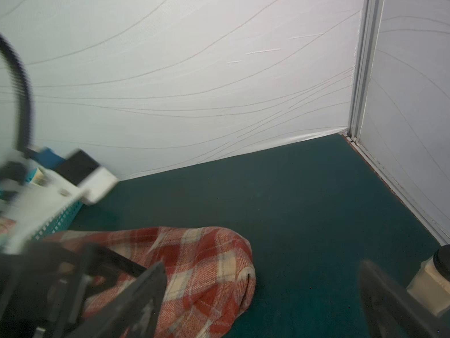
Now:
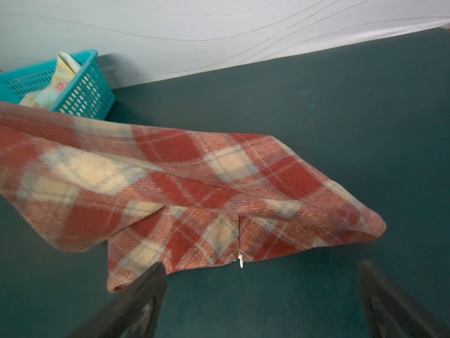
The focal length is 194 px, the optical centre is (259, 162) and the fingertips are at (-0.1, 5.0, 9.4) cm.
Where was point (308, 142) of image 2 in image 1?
[255, 222]
